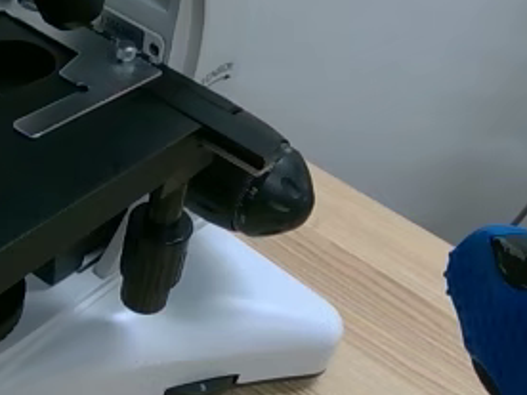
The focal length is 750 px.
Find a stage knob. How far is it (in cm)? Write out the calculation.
Pixel: (157, 250)
Edges: (125, 239), (186, 254)
Apparent size = √((186 − 125)² + (254 − 239)²) = 63 px
Actual size ≈ 2.6 cm
Depth = focal length × actual size ÷ apparent size = 750 × 2.6 ÷ 63 = 31.0 cm
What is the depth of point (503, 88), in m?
1.308
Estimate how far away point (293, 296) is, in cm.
41.5
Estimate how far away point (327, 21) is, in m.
1.290
